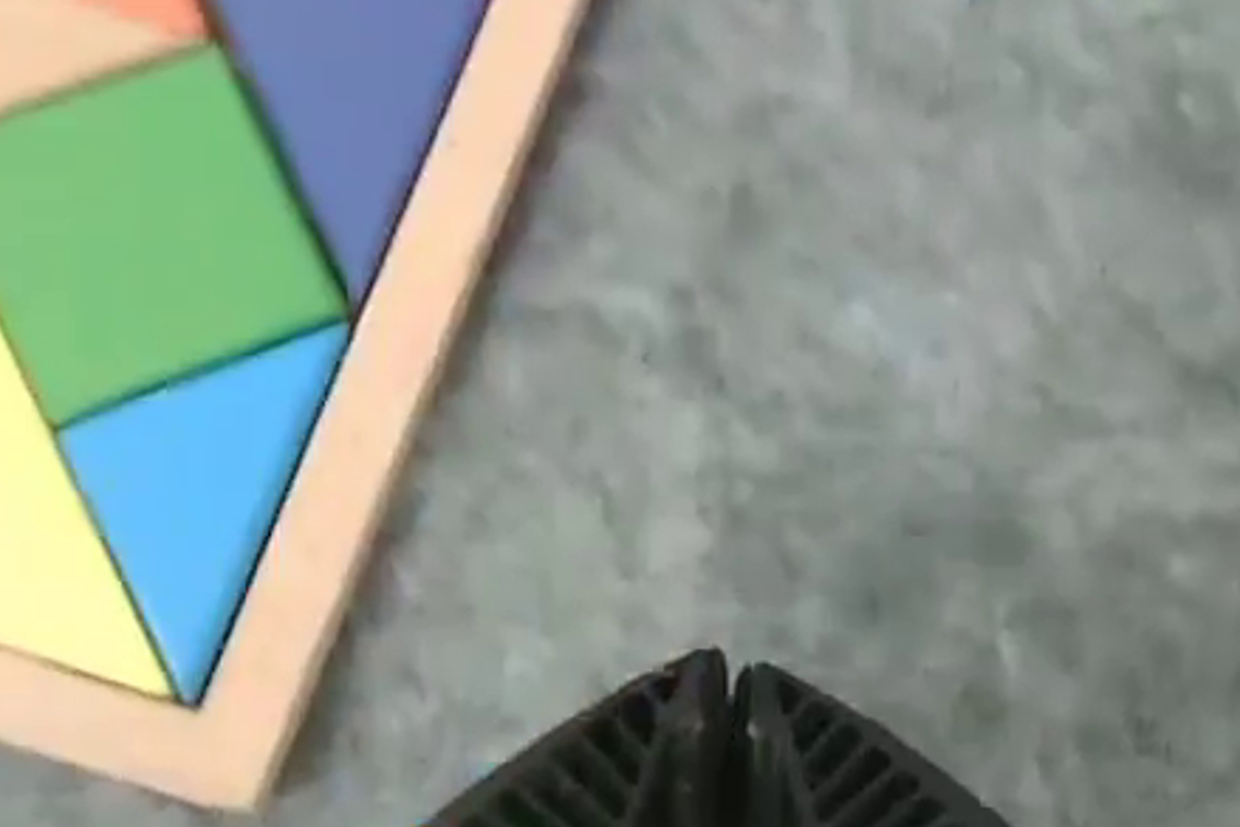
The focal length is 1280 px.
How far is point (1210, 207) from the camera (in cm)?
18.2
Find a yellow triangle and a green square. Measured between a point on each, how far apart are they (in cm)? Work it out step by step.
Yellow triangle: pixel (4, 563), depth ≈ 15.1 cm
Green square: pixel (125, 210), depth ≈ 15.6 cm
Gap across the image ≈ 4.4 cm
Depth gap = 15.6 − 15.1 = 0.5 cm
Total distance = √(gap across the image² + depth gap²) = √(4.4² + 0.5²) = 4.4 cm
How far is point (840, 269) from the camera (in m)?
0.173
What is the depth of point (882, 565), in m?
0.171
